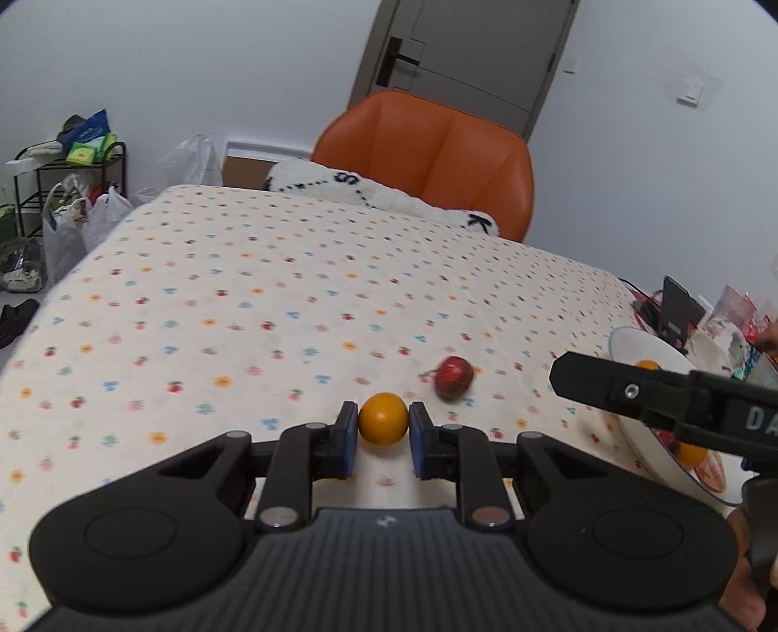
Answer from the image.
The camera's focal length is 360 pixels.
In terms of distance from the viewer, the orange located at (384, 413) is, compared with the white plate located at (630, 345), closer.
Compared with the dark red fruit located at (455, 374), the white plate located at (630, 345) sits to the right in the photo.
Compared with the orange located at (384, 413), the white plate located at (630, 345) sits to the right in the photo.
